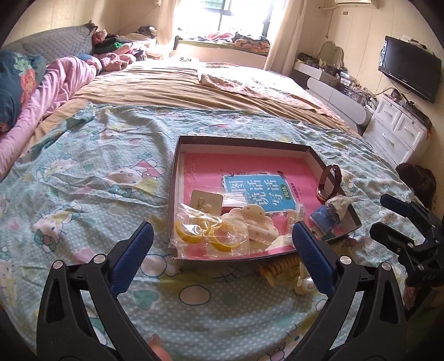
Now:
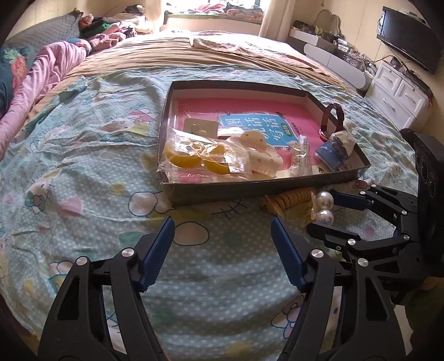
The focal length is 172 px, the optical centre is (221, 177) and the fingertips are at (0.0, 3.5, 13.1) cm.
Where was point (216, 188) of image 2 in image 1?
[218, 262]
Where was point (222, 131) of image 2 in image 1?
[226, 201]
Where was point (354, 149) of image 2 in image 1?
[347, 210]
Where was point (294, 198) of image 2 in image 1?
[284, 265]
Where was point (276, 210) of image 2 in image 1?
[267, 277]
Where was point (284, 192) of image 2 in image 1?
[276, 261]
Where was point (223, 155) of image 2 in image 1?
[226, 236]
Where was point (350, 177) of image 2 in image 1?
[341, 237]
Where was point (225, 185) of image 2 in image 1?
[226, 261]
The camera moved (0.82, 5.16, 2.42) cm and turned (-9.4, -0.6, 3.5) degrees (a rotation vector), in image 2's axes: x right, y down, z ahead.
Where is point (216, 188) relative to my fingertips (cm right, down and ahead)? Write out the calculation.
Same point in image 1: (218, 262)
Lens distortion: too large to triangulate
Depth: about 15.2 cm
Right of the camera = (x - centre x) * depth / focal length = (216 - 221) * 15.2 / 172 = -0.4 cm
Down from the camera = (y - centre y) * depth / focal length = (188 - 177) * 15.2 / 172 = 1.0 cm
Offset = (right, down, depth) - fingertips = (-0.4, 1.0, 15.2) - (0.0, 3.5, 13.1) = (-0.4, -2.5, 2.1) cm
Between the fingers? no
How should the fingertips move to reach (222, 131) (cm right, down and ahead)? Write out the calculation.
Same point in image 1: (226, 201)
Lens distortion: small
With the camera's turn undone = (226, 201) rotated by (9.4, 0.6, -3.5) degrees = (228, 172)
Parallax in y = 172 - 131 = 41 px
Pixels from centre = 172 - 177 = -5 px
Depth = (focal length * move down - pixels from centre * move ahead) / parallax = (172 * 5.16 - (-5) * 2.42) / 41 = (887.52 - (-12.1)) / 41 = 899.62 / 41 = 21.9 cm
Right of the camera: about 0.0 cm
Down from the camera: about -6.1 cm
Offset = (right, down, depth) - fingertips = (0.0, -6.1, 21.9) - (0.0, 3.5, 13.1) = (0.0, -9.6, 8.8) cm
Between the fingers? no
